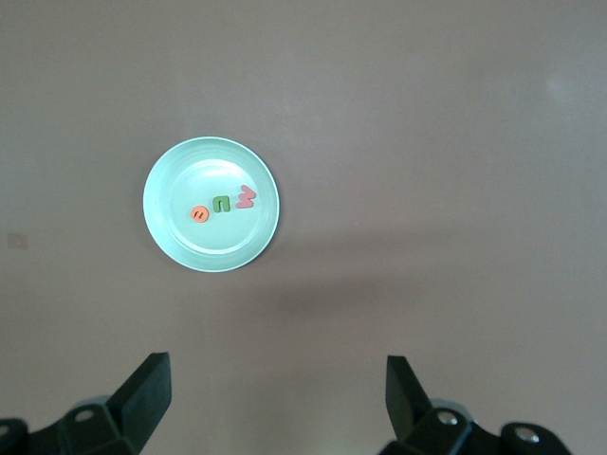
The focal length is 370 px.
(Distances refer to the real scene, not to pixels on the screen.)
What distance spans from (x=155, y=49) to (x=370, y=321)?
52.2 centimetres

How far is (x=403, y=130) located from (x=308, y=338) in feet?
1.166

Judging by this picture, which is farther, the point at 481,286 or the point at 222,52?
the point at 481,286

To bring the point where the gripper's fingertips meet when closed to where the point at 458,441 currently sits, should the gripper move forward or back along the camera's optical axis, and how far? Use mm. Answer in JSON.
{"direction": "back", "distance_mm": 69}

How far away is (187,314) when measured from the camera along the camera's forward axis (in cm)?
58.4

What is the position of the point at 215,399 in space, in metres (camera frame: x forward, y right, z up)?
(0.603, -0.149, -0.282)

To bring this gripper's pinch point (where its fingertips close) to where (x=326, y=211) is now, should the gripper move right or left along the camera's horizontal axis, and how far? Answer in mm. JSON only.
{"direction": "right", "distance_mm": 43}

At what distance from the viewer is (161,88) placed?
0.534m

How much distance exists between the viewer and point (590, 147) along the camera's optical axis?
1.802 feet

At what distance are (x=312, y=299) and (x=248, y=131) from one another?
275 millimetres

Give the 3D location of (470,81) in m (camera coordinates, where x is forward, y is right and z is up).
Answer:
(0.535, 0.242, 0.217)

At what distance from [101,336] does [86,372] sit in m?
0.070

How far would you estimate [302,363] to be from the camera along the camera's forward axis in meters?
0.595

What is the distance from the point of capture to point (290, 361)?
59.4cm

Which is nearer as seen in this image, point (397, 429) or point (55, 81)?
point (397, 429)

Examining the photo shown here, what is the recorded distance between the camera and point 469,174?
0.554 m

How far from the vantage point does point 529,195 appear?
0.559m

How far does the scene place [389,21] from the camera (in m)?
0.522

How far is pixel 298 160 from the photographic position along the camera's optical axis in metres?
0.551

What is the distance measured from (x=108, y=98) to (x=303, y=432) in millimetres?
612

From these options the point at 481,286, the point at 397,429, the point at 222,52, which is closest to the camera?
the point at 397,429

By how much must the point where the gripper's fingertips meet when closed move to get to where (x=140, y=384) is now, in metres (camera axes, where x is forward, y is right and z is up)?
(-0.041, -0.045, 0.007)

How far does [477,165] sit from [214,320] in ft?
1.553

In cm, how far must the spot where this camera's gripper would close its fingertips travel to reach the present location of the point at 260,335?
44.3

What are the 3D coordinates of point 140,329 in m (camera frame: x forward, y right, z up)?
(0.587, -0.266, -0.162)

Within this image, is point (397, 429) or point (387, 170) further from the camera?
point (387, 170)

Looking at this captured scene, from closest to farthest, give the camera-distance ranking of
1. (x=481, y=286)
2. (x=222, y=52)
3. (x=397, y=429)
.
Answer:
(x=397, y=429) < (x=222, y=52) < (x=481, y=286)
